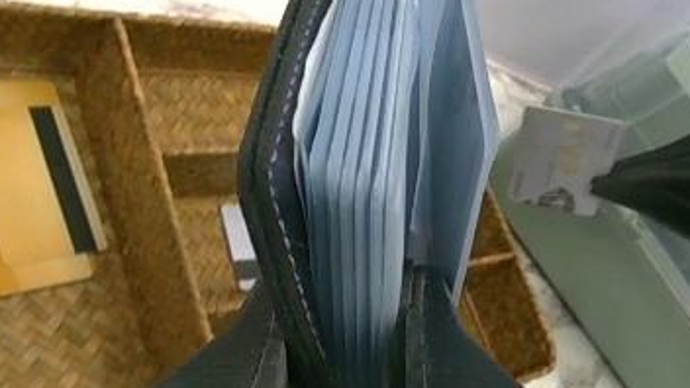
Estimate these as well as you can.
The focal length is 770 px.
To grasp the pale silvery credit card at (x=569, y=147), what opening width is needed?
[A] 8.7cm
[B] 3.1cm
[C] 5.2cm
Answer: [C] 5.2cm
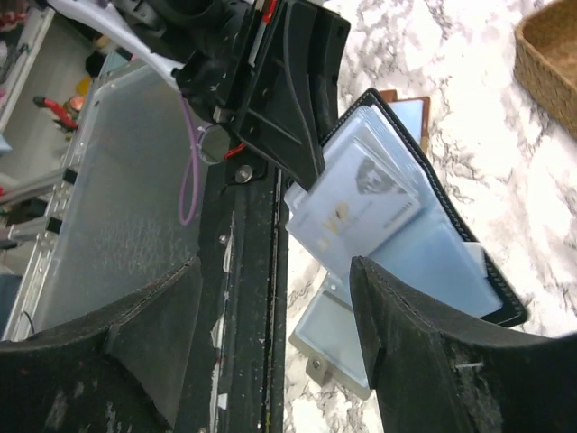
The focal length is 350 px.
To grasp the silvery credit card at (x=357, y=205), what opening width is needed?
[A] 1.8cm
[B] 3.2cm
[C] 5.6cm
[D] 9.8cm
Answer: [C] 5.6cm
